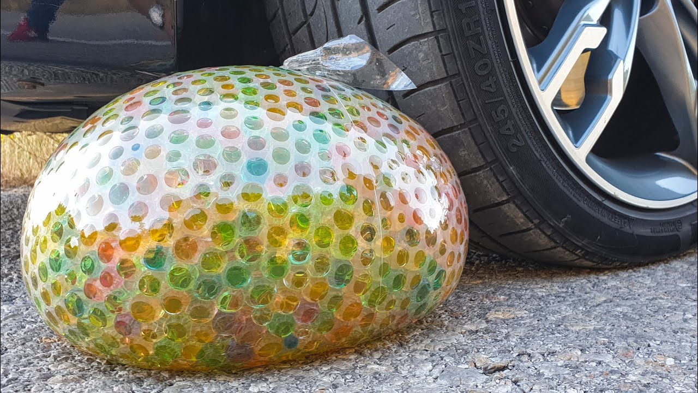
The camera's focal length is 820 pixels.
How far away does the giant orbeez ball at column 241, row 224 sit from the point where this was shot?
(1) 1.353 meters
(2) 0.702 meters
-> 2
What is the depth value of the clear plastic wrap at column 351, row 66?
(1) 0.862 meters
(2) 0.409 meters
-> 1
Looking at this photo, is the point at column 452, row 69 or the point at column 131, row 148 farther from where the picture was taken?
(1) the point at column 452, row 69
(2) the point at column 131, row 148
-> 1
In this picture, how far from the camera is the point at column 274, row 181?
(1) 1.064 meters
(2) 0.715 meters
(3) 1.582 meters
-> 2
